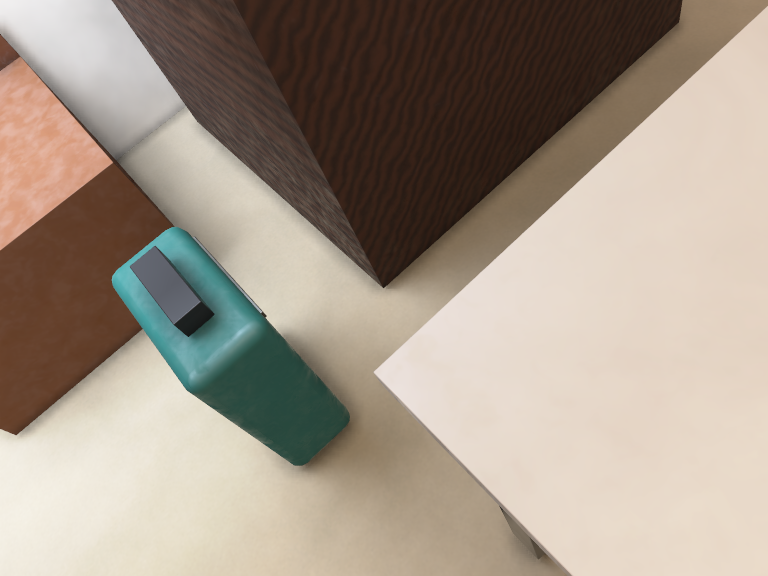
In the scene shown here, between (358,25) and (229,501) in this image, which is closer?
(358,25)

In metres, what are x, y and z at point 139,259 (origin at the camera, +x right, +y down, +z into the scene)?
(-0.447, -0.052, 1.147)

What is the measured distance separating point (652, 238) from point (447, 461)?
82.6 cm

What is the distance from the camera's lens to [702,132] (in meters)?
0.76

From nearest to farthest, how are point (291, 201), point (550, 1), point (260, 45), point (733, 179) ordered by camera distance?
1. point (733, 179)
2. point (260, 45)
3. point (550, 1)
4. point (291, 201)

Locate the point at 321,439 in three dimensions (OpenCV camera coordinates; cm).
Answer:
(-14.2, 34.4, 142.7)

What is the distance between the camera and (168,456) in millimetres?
1579

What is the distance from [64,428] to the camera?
170.6cm

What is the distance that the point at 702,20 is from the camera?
6.054 ft

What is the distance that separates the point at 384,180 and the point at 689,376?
903mm

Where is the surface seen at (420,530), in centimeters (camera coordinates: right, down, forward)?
(7.7, 51.5, 133.2)

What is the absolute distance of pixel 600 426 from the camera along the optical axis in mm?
622

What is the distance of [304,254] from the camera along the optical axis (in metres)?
1.79

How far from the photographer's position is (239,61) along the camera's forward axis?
1.17m

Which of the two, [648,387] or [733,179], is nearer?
[648,387]

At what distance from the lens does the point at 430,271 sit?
165.3cm

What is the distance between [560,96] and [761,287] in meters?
1.15

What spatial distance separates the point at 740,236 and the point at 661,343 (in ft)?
0.52

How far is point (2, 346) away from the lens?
5.075ft

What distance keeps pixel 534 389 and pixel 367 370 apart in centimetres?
92.3

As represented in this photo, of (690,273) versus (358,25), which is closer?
(690,273)

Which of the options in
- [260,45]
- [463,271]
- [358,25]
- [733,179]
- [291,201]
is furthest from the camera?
[291,201]

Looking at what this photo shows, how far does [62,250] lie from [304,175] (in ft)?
2.02
